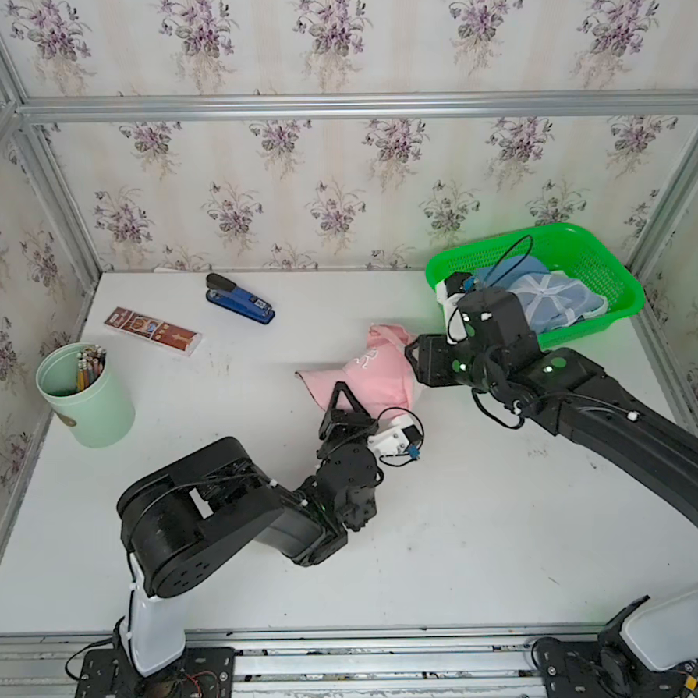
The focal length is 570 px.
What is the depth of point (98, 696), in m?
0.72
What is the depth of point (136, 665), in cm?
60.9
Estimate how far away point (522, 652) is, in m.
0.78
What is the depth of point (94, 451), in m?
0.97
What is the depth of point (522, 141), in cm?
106.3
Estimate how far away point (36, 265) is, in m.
1.06
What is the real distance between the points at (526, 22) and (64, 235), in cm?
92.8
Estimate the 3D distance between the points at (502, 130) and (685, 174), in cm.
35.9
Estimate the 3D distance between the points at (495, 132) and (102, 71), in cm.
68.6
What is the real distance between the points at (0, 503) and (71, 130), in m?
0.65
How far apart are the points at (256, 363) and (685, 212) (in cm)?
88.3
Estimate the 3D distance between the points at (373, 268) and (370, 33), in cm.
49.5
